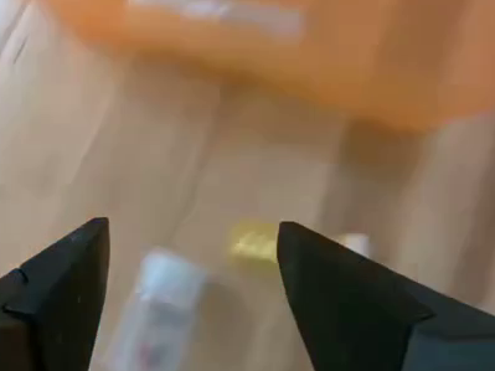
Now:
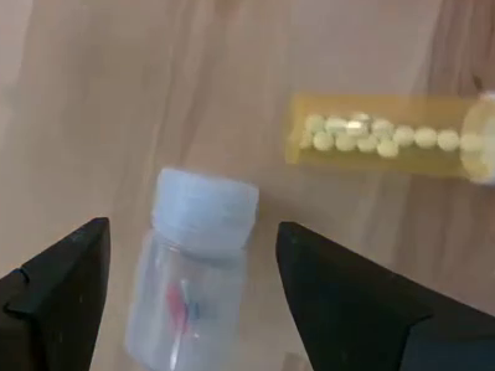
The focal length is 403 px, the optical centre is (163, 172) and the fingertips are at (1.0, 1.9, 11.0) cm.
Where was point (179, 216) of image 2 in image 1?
[153, 279]
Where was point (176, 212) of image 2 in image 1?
[152, 277]
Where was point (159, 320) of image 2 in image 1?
[125, 364]
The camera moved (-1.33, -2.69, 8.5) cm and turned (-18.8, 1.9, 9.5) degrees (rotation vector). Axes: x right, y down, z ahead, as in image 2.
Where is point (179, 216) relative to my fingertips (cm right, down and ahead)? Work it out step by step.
Same point in image 1: (153, 279)
Lens distortion: small
Without the rotation = (153, 279) rotated by (18.8, -1.9, -9.5) degrees = (147, 146)
Disparity in y = 146 − 216 = -70 px
Pixels from centre = 146 − 172 = -26 px
Depth = (focal length × move down − pixels from centre × move ahead) / disparity = (403 × (-2.69) − (-26) × 8.5) / (-70) = (-1084.07 − (-221)) / (-70) = -863.07 / (-70) = 12.3 cm
Right of the camera = (x − centre x) × depth / focal length = (179 − 163) × 12.3 / 403 = 0.5 cm
Down from the camera = (y − centre y) × depth / focal length = (216 − 172) × 12.3 / 403 = 1.3 cm
Offset = (right, down, depth) − fingertips = (0.5, 1.3, 12.3) − (1.0, 1.9, 11.0) = (-0.5, -0.6, 1.3) cm
Between the fingers? maybe
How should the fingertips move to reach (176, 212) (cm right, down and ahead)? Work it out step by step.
Same point in image 1: (152, 277)
Lens distortion: small
Without the rotation = (152, 277) rotated by (18.8, -1.9, -9.5) degrees = (145, 145)
Disparity in y = 145 − 212 = -67 px
Pixels from centre = 145 − 172 = -27 px
Depth = (focal length × move down − pixels from centre × move ahead) / disparity = (403 × (-2.69) − (-27) × 8.5) / (-67) = (-1084.07 − (-229.5)) / (-67) = -854.57 / (-67) = 12.8 cm
Right of the camera = (x − centre x) × depth / focal length = (176 − 163) × 12.8 / 403 = 0.4 cm
Down from the camera = (y − centre y) × depth / focal length = (212 − 172) × 12.8 / 403 = 1.3 cm
Offset = (right, down, depth) − fingertips = (0.4, 1.3, 12.8) − (1.0, 1.9, 11.0) = (-0.6, -0.6, 1.8) cm
Between the fingers? no
